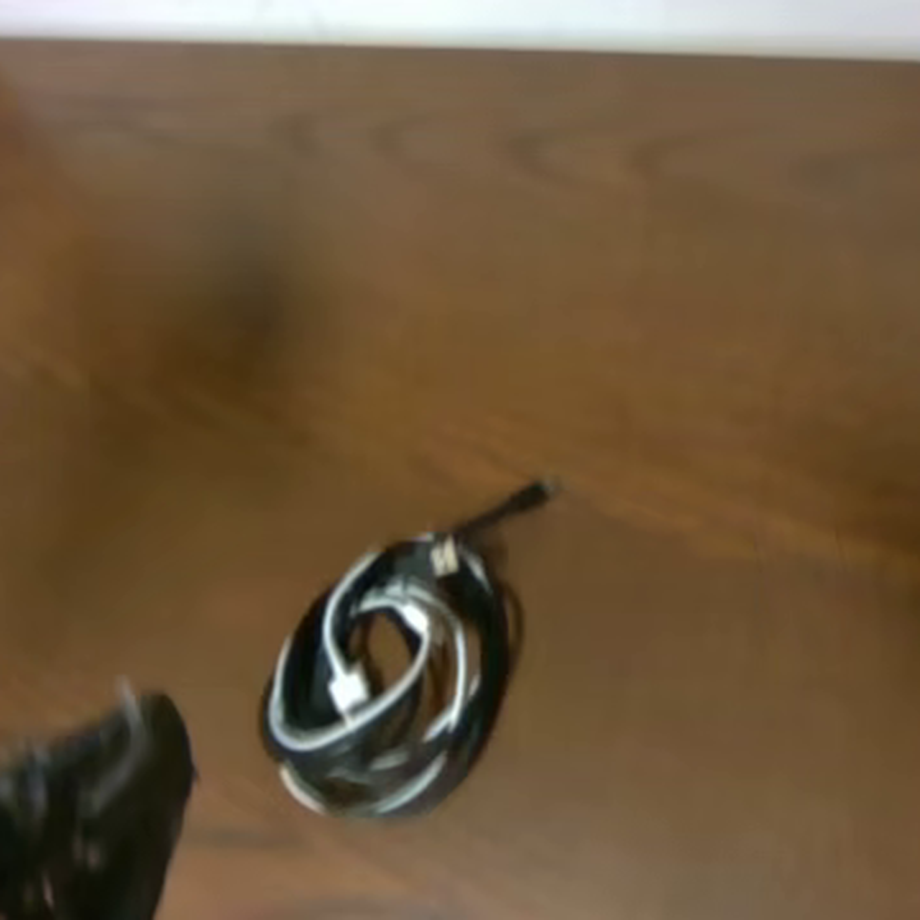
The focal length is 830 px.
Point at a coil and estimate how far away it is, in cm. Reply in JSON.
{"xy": [397, 688], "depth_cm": 36.1}
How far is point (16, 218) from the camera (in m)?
0.656
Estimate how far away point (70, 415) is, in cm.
52.6
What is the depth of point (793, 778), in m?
0.326
